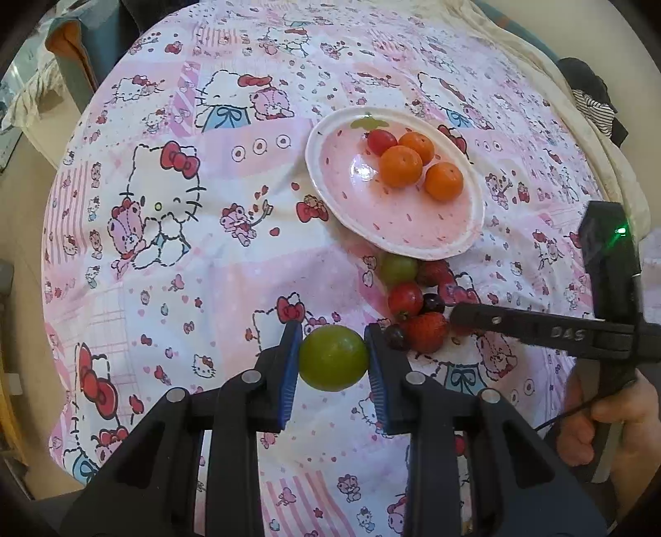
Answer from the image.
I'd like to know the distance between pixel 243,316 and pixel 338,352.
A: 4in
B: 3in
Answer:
A
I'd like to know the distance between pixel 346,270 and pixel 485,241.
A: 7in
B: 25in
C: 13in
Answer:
A
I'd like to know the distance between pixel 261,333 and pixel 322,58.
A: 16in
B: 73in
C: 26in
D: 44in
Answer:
A
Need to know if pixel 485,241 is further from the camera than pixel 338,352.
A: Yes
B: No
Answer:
A
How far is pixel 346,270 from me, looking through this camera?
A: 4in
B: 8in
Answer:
B
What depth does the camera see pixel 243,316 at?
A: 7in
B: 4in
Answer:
A
